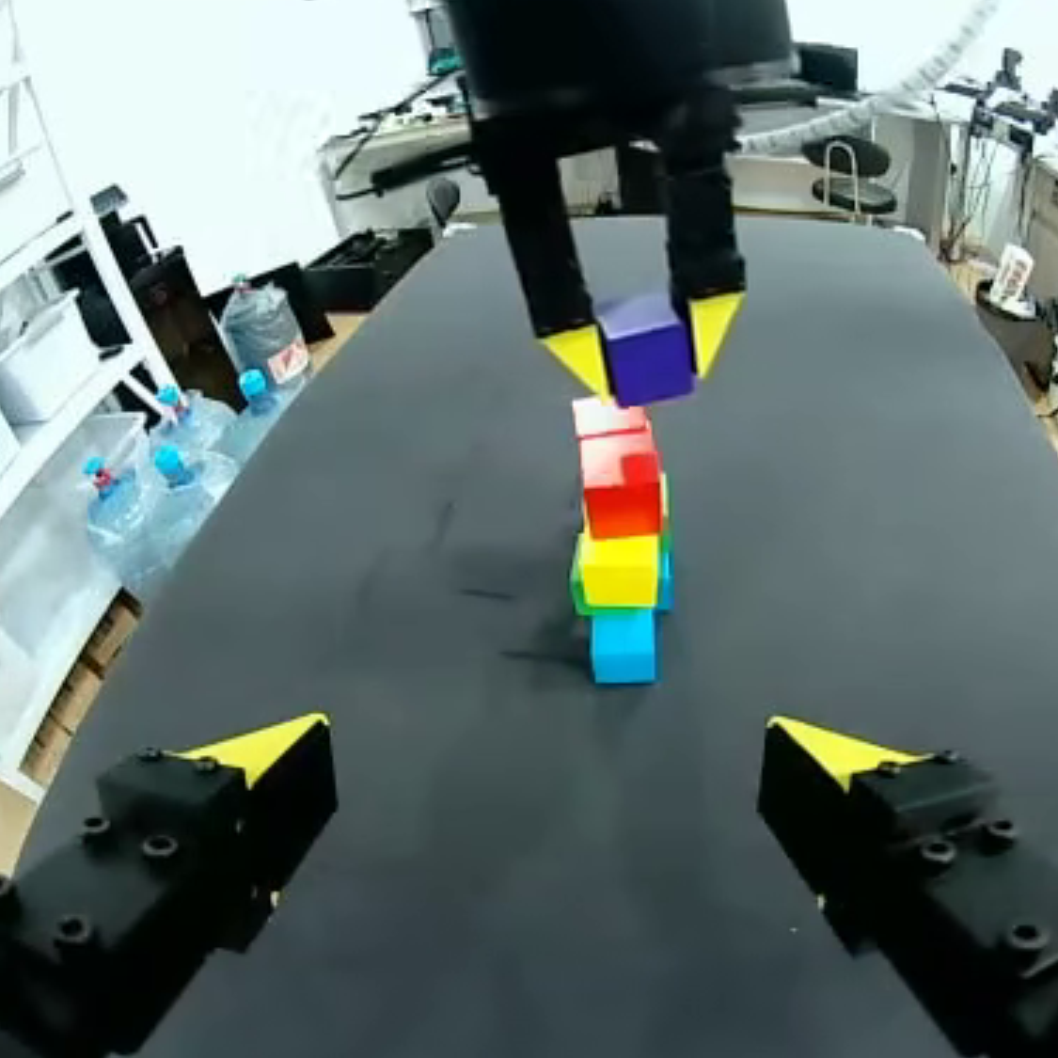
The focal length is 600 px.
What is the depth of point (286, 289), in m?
1.984
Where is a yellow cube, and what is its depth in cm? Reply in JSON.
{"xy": [619, 568], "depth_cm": 24.1}
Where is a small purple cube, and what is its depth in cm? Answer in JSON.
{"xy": [644, 328], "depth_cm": 19.7}
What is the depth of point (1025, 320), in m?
1.349
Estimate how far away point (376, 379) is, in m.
0.541
